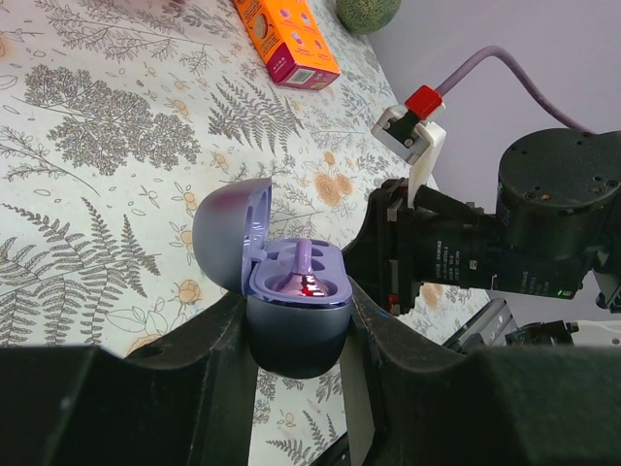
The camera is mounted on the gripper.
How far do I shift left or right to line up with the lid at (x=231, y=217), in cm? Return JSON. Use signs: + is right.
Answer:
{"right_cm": -1.5}
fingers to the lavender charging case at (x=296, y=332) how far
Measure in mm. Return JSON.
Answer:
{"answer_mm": 60}
